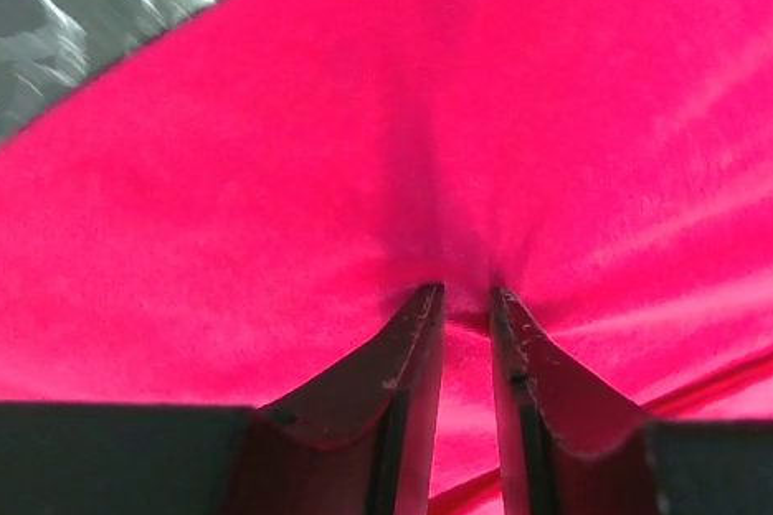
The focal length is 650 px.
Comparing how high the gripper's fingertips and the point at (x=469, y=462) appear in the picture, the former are higher.
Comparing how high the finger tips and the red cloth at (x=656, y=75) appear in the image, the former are lower.
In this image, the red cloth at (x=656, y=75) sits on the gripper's right.
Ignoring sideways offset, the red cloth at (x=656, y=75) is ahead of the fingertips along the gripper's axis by 2.0 centimetres.
